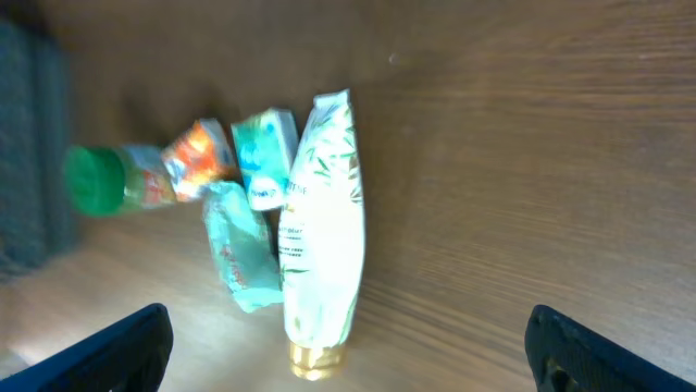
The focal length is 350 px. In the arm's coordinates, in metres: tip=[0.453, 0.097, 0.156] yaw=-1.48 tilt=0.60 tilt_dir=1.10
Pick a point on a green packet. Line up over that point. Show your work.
Green packet: at (235, 224)
Spot straight below the gripper: (469, 221)
Gap right in the picture ~ -0.183 m
Gap up in the picture ~ -0.016 m
Picture right, in the arm's axes = (cos(yaw), sin(yaw)) = (cos(-1.48), sin(-1.48)) = (0.091, -0.996)
Picture up, in the arm's axes = (-sin(yaw), cos(yaw)) = (0.996, 0.091)
Move = gap right * picture right + gap up * picture up = -0.183 * (0.091, -0.996) + (-0.016) * (0.996, 0.091) = (-0.033, 0.181) m
Goal = tip + move = (0.453, 0.097) + (-0.033, 0.181) = (0.420, 0.278) m
Distance to move = sqrt((-0.033)**2 + 0.181**2) = 0.184 m
Lined up to begin with (within 0.02 m)? 0.184 >= 0.02, so no
